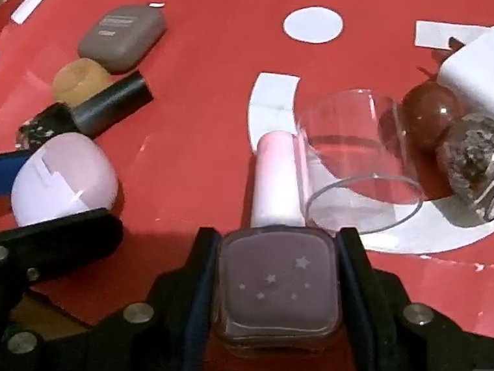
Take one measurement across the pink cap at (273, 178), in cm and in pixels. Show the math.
Actual size: about 1.5 cm
Endpoints: (254, 179), (300, 177)
Size in the image = sqrt((300 - 254)^2 + (179 - 177)^2) = 46 px
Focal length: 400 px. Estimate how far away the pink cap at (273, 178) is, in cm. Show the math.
Depth = focal length * actual size / size in the image = 400 * 1.5 / 46 = 13.0 cm
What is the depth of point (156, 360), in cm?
6.9
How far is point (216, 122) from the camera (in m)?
0.181
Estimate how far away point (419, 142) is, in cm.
14.2
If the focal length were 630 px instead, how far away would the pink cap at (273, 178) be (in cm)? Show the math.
Depth = focal length * actual size / size in the image = 630 * 1.5 / 46 = 20.5 cm
